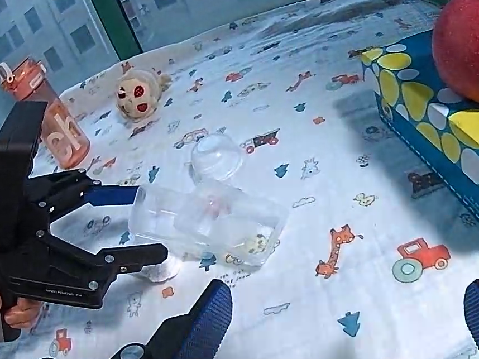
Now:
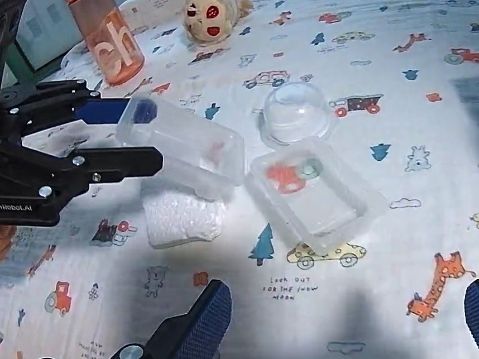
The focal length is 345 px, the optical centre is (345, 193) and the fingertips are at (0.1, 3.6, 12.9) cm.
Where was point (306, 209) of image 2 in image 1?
[233, 225]
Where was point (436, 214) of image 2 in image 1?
[327, 203]
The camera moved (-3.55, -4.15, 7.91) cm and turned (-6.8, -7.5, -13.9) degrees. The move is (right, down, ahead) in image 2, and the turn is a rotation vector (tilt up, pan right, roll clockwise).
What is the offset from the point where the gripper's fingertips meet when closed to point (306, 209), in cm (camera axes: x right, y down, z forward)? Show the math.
Same point in image 1: (233, 225)
Lens distortion: small
Corrected for the turn = (233, 225) rotated by (6.8, 7.5, 13.9) degrees = (281, 162)
Disparity in y = 162 - 209 = -47 px
Pixels from centre = 162 - 193 = -31 px
Depth = (focal length * move down - pixels from centre * move ahead) / disparity = (345 * (-4.15) - (-31) * 7.91) / (-47) = (-1431.75 - (-245.21)) / (-47) = -1186.54 / (-47) = 25.2 cm
Right of the camera = (x - centre x) * depth / focal length = (306 - 345) * 25.2 / 345 = -2.8 cm
Down from the camera = (y - centre y) * depth / focal length = (209 - 193) * 25.2 / 345 = 1.2 cm
From the fingertips = (right, down, depth) - fingertips = (-2.8, 1.2, 25.2) - (0.1, 3.6, 12.9) = (-2.9, -2.4, 12.3) cm
Is that point where the fingertips would close? no
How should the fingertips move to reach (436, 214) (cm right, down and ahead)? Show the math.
Same point in image 1: (327, 203)
Lens distortion: small
Corrected for the turn = (327, 203) rotated by (6.8, 7.5, 13.9) degrees = (375, 163)
Disparity in x = 375 - 436 = -61 px
Pixels from centre = 375 - 345 = 30 px
Depth = (focal length * move right - pixels from centre * move ahead) / disparity = (345 * (-3.55) - 30 * 7.91) / (-61) = (-1224.75 - 237.3) / (-61) = -1462.05 / (-61) = 24.0 cm
Right of the camera ≈ 6.5 cm
Down from the camera ≈ 1.5 cm
From the fingertips = (right, down, depth) - fingertips = (6.5, 1.5, 24.0) - (0.1, 3.6, 12.9) = (6.4, -2.1, 11.1) cm
Is that point where the fingertips would close? no
